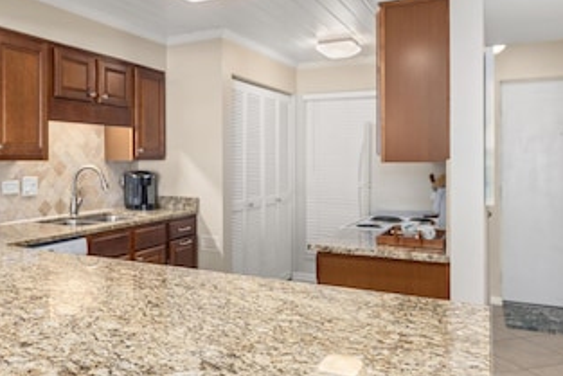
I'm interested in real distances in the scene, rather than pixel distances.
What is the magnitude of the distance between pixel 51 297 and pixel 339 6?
130 inches

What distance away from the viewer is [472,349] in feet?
3.97

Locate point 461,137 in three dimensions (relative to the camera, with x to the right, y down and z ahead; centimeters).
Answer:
(81, -22, 262)

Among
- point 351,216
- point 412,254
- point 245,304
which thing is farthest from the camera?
point 351,216

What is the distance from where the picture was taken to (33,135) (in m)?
3.23

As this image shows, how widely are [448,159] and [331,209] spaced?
3.47 m

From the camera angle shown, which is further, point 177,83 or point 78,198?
point 177,83

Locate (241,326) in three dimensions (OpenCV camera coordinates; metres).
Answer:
(-0.10, 0.34, 1.29)

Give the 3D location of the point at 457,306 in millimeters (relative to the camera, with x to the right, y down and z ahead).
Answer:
(493, 342, 1601)

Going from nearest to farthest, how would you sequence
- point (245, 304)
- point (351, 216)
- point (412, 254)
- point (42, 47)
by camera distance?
point (245, 304)
point (412, 254)
point (42, 47)
point (351, 216)

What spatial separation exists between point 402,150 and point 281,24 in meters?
2.19

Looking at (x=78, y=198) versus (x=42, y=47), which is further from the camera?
(x=78, y=198)

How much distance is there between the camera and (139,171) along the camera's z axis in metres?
4.51

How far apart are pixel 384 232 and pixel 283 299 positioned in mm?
1948

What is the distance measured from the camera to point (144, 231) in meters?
3.86

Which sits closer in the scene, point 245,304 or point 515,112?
point 245,304

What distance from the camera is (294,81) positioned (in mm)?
6206

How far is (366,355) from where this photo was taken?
1.13m

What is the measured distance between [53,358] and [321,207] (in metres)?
5.23

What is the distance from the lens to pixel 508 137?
204 inches

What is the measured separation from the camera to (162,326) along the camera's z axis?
126 centimetres

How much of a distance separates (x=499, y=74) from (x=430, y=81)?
2741 mm

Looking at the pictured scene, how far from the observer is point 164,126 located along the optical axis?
4.67 meters
